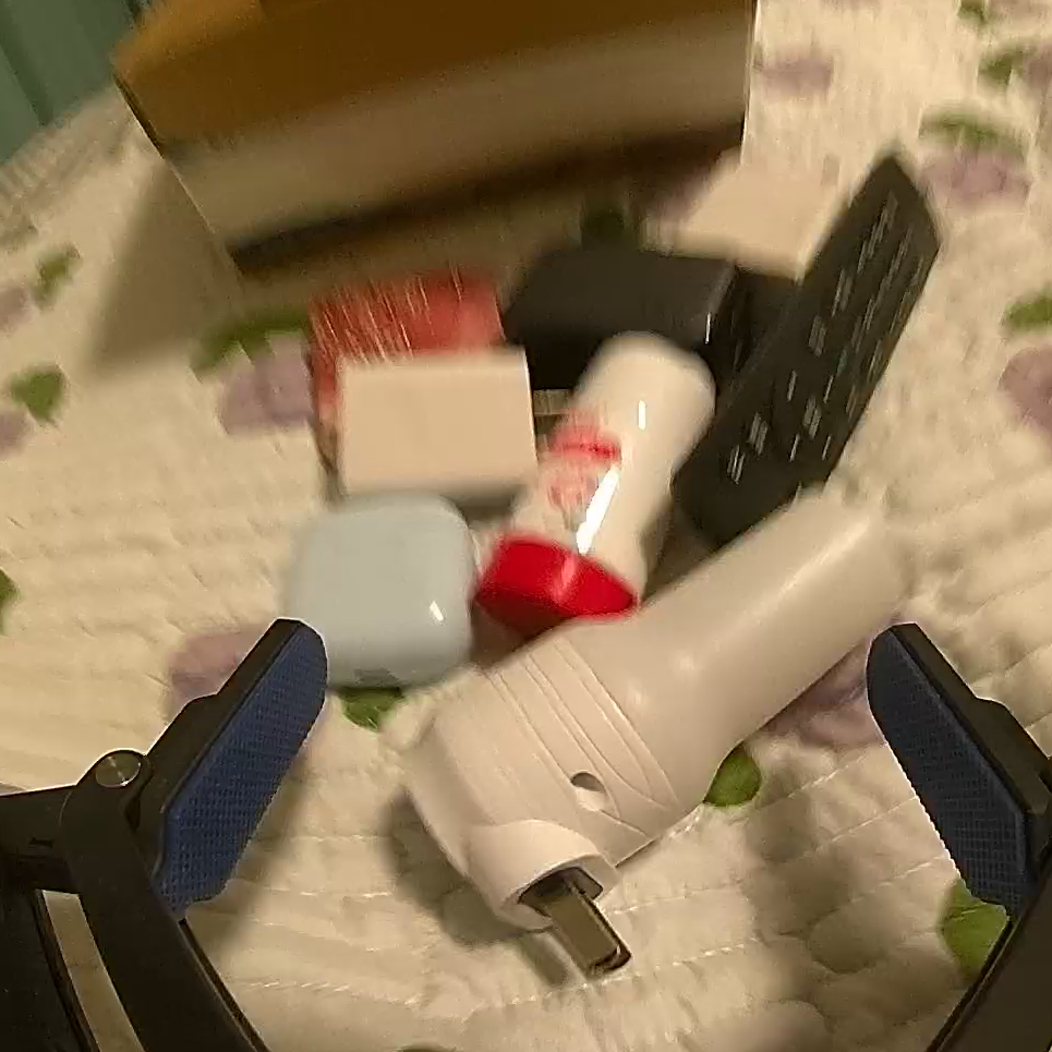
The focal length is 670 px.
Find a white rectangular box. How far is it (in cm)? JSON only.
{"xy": [437, 424], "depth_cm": 17.6}
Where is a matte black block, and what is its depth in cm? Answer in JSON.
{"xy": [623, 310], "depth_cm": 18.4}
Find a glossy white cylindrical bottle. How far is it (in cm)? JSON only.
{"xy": [612, 457], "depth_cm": 15.5}
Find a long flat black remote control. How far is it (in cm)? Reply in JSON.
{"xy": [824, 348], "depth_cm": 16.1}
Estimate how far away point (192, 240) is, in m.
0.26
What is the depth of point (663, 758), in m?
0.10
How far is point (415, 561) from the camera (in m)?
0.15
